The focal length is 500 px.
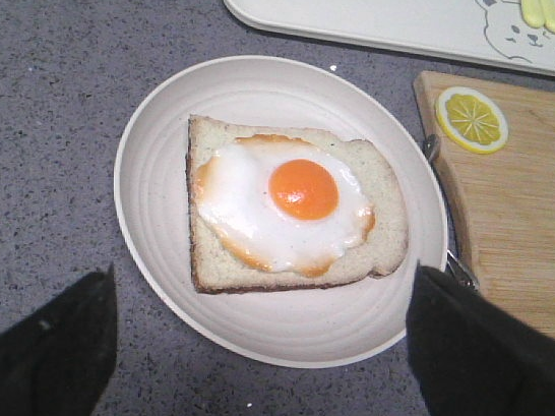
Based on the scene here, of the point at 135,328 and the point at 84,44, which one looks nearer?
the point at 135,328

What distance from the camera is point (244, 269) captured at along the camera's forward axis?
265 mm

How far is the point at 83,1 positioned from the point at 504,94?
1.077ft

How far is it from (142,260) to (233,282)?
48mm

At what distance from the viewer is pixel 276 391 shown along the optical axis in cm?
25.8

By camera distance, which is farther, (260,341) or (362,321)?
(362,321)

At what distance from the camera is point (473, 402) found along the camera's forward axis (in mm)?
86

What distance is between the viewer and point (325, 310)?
0.284 m

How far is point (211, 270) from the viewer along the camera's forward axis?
0.849 ft

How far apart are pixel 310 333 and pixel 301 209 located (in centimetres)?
6.7

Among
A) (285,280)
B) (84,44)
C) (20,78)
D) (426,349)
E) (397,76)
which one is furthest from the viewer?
(397,76)

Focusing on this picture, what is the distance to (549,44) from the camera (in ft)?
1.583

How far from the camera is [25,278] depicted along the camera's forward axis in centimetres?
24.3

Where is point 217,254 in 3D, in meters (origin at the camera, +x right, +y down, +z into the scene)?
(-0.032, 0.025, 0.263)

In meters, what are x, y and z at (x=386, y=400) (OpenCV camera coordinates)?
(0.058, 0.102, 0.274)

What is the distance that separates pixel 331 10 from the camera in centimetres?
41.2

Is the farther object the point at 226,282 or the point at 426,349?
the point at 226,282

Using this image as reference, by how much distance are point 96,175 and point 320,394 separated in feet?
0.558

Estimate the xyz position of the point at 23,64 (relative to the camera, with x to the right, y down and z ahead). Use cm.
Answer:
(-15.5, -8.7, 29.8)

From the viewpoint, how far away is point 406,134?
0.335 meters

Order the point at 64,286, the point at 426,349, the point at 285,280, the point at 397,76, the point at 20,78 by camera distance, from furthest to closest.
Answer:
1. the point at 397,76
2. the point at 20,78
3. the point at 285,280
4. the point at 64,286
5. the point at 426,349

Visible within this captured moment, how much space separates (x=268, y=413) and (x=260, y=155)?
0.137 meters

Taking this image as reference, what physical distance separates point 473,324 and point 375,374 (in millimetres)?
206
